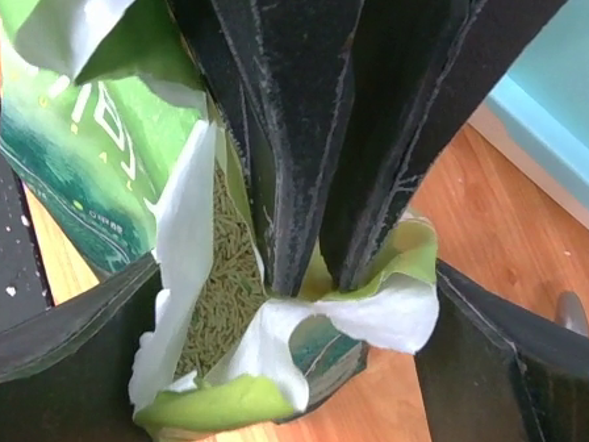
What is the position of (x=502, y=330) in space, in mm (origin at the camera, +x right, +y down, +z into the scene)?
(33, 17, 90)

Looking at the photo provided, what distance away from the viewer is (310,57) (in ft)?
0.229

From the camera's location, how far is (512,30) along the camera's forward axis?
0.246 feet

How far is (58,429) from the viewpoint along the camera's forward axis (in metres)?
0.079

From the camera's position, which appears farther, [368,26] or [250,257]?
[250,257]

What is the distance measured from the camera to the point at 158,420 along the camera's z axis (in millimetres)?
112

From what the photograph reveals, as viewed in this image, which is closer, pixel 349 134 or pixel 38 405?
pixel 38 405

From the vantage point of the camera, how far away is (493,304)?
0.102m

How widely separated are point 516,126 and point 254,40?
20.8 centimetres

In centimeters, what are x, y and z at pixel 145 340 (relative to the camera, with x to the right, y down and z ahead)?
(-3.0, 2.4, 11.3)

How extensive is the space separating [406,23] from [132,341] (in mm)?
77

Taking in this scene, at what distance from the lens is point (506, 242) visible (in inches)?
13.06

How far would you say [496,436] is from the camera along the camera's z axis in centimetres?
9.0

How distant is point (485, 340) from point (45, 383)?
67 mm

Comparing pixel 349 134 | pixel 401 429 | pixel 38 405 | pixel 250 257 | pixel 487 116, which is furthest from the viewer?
pixel 401 429

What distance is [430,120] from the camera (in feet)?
0.280

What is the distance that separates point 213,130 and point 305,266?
32mm

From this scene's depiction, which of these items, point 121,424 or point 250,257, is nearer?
point 121,424

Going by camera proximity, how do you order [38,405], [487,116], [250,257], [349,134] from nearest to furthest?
[38,405] < [349,134] < [250,257] < [487,116]

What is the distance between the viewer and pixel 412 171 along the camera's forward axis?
9.4 centimetres

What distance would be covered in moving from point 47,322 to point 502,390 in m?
0.074

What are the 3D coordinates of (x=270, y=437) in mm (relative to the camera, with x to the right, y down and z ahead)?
(-14, 122, 324)

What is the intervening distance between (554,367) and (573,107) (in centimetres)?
19.1
